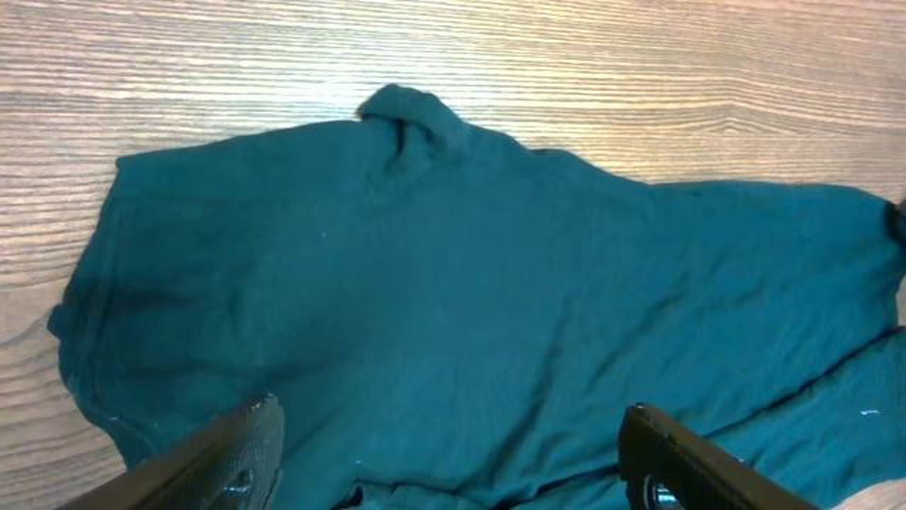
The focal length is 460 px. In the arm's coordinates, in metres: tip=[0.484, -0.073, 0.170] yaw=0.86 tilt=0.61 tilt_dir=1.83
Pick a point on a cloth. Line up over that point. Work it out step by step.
Cloth: at (401, 271)
Where the gripper would land: (338, 327)
Offset right in the picture ≈ 0.035 m
Offset up in the picture ≈ 0.031 m
Picture right, in the arm's axes = (cos(yaw), sin(yaw)) = (cos(0.86), sin(0.86)) = (0.652, 0.758)
Picture up, in the arm's axes = (-sin(yaw), cos(yaw)) = (-0.758, 0.652)
Move = offset right × picture right + offset up × picture up = 0.035 × (0.652, 0.758) + 0.031 × (-0.758, 0.652) = (-0.001, 0.047) m
New position = tip + move = (0.484, -0.073) + (-0.001, 0.047) = (0.483, -0.026) m
Length of the move = √((-0.001)² + 0.047²) = 0.047 m
Lined up before the move (within 0.02 m)? 0.047 ≥ 0.02, so no
